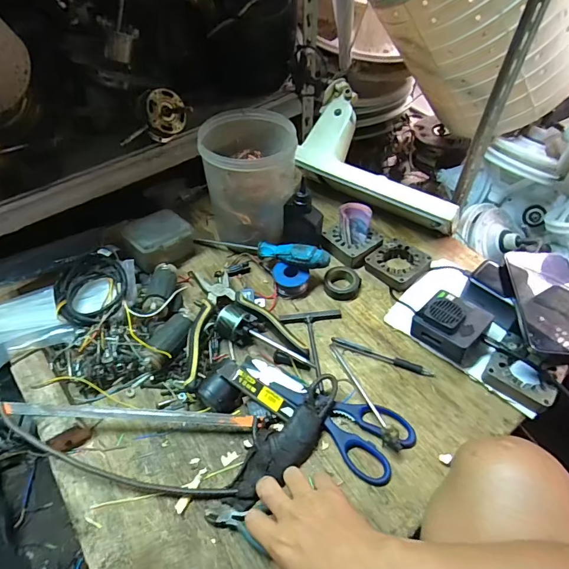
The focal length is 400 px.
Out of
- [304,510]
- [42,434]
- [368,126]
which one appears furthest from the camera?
[368,126]

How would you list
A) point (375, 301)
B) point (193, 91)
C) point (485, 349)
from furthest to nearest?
1. point (193, 91)
2. point (375, 301)
3. point (485, 349)

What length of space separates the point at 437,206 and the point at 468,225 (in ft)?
0.57

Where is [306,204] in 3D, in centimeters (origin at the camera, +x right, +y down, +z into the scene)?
(3.2, -11.8, 59.2)

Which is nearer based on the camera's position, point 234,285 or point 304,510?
point 304,510

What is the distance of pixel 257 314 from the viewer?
551 millimetres

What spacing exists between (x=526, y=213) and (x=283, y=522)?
0.73 meters

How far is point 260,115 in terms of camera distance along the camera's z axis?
589 millimetres

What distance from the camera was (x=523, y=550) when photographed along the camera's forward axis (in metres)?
0.29

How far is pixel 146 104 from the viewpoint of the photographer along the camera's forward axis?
0.65 meters

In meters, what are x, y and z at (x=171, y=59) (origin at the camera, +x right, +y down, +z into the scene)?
(-0.202, -0.403, 0.721)

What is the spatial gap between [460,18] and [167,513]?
0.76m

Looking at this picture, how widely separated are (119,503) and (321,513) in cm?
22.6

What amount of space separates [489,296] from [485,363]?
0.09 metres

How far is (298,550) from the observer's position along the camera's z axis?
0.34 metres

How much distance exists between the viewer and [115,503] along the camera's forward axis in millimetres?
434

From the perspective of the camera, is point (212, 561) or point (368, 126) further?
point (368, 126)

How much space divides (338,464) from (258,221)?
0.36m

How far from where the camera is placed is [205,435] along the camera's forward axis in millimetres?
480

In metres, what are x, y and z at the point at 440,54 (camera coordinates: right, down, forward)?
(0.252, -0.372, 0.651)

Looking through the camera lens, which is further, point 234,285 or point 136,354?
point 234,285

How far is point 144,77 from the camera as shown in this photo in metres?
0.70

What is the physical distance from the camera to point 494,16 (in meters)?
0.58
